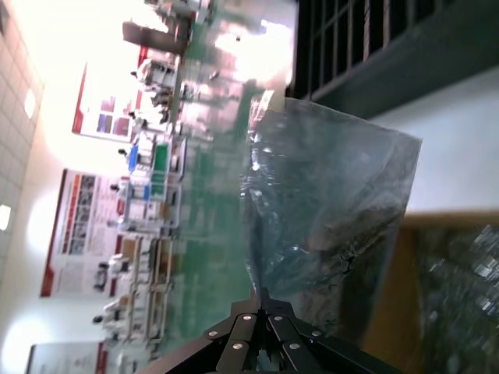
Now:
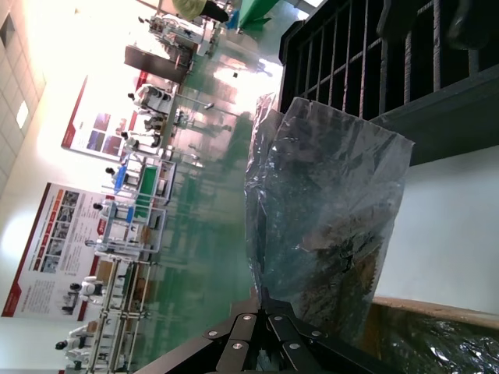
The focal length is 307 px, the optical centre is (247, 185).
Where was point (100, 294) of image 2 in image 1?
[127, 270]
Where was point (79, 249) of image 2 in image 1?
[102, 230]
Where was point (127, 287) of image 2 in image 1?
[152, 263]
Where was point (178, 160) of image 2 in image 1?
[188, 135]
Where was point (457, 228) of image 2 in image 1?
[493, 147]
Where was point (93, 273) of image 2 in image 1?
[118, 251]
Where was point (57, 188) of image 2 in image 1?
[73, 174]
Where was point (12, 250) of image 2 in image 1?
[39, 236]
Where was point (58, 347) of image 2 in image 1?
[95, 321]
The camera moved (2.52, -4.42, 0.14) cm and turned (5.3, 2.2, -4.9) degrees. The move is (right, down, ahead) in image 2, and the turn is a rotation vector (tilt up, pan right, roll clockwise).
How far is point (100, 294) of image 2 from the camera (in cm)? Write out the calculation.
Same point in image 1: (127, 270)
Lens distortion: small
Corrected for the turn = (127, 270) rotated by (-5.3, -2.2, 4.9) degrees = (101, 291)
Shift in y = 291 - 294 = -3 px, too small to triangulate
Estimated depth: about 589.9 cm
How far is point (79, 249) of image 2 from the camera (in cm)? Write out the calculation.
Same point in image 1: (102, 230)
Lens distortion: small
Corrected for the turn = (102, 230) rotated by (-5.3, -2.2, 4.9) degrees = (80, 247)
Shift in y = 247 - 249 = -2 px, too small to triangulate
Estimated depth: about 621.8 cm
